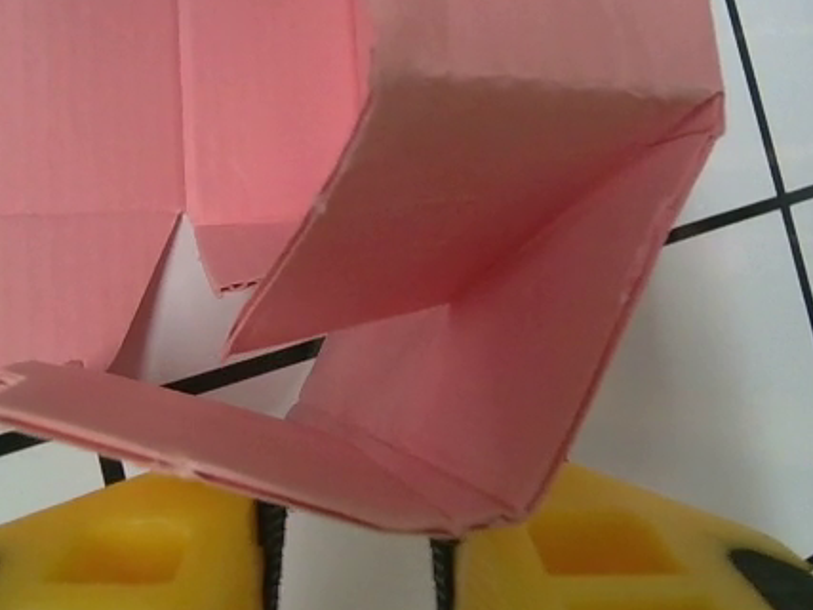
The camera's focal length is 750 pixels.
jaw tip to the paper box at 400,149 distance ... 5.0 cm
